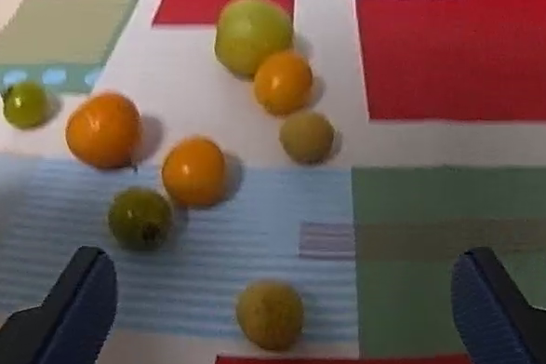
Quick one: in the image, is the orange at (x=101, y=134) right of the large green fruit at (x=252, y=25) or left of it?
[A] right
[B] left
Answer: [B]
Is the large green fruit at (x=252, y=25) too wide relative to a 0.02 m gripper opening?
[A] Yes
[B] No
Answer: [A]
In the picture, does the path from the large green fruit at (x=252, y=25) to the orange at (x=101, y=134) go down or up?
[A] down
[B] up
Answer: [A]
